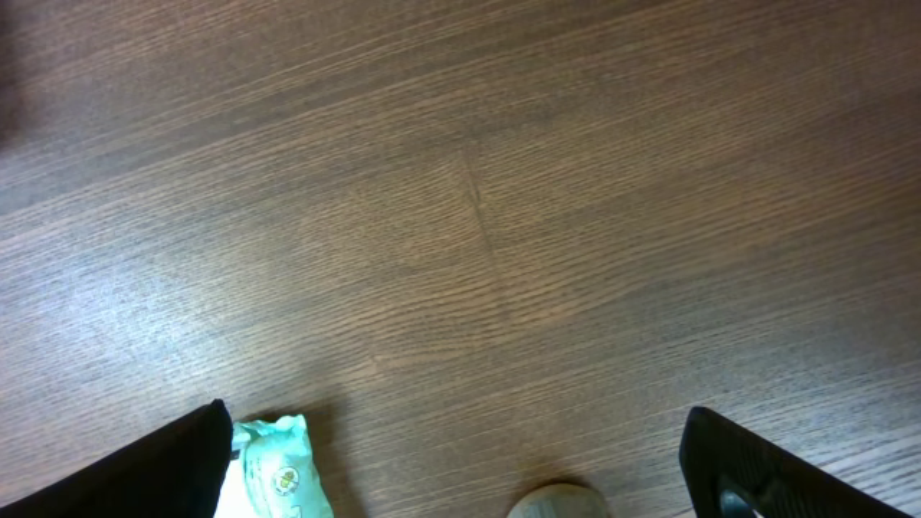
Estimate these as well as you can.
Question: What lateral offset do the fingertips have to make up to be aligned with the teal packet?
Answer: Left 0.080 m.

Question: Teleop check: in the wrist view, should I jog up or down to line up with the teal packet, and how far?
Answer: Down 0.119 m.

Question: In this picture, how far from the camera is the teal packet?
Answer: 0.215 m.

